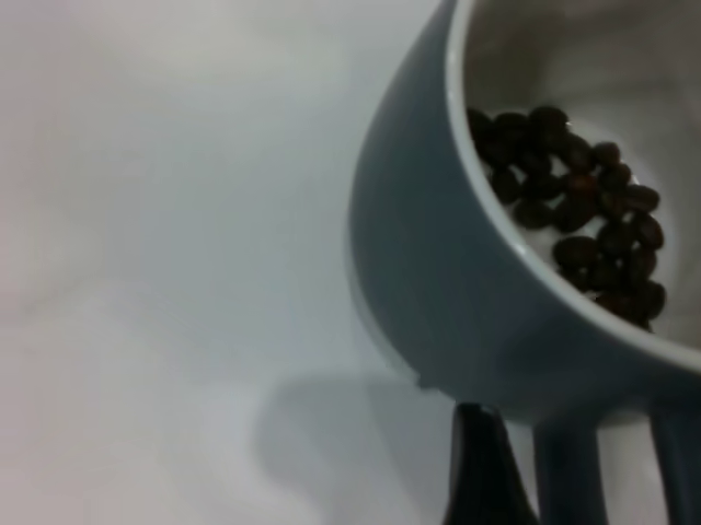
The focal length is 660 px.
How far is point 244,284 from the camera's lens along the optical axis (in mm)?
180

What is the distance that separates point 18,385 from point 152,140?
73mm

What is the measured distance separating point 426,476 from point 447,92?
10.9 centimetres

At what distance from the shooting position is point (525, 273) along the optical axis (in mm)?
93

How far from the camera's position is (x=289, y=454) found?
6.79 inches

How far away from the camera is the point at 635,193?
19.5cm

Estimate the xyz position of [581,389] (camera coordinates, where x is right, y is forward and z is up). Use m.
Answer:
(0.040, 0.112, -0.020)

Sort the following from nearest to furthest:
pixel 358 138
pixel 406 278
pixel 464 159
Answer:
pixel 464 159 → pixel 406 278 → pixel 358 138

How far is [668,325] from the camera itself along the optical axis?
0.187m

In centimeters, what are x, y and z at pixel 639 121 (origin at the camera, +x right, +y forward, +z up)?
(8.6, 19.6, 4.3)

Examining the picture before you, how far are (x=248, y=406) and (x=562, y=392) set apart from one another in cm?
8.6

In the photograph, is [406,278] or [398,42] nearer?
[406,278]

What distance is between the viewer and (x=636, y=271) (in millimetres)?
188

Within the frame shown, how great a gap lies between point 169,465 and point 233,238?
0.061 metres

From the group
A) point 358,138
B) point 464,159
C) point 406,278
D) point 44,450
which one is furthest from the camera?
point 358,138

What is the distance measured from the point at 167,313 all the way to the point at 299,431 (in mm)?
47

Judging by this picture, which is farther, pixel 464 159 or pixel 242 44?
pixel 242 44

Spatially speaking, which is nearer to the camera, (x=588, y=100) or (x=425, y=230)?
(x=425, y=230)

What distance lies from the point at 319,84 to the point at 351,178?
1.17 inches

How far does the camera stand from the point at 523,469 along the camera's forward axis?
0.176 meters

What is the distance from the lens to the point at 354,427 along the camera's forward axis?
0.175m

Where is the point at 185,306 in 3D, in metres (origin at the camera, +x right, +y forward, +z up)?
(-0.042, 0.178, -0.010)

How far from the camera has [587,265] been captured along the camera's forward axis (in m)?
0.189
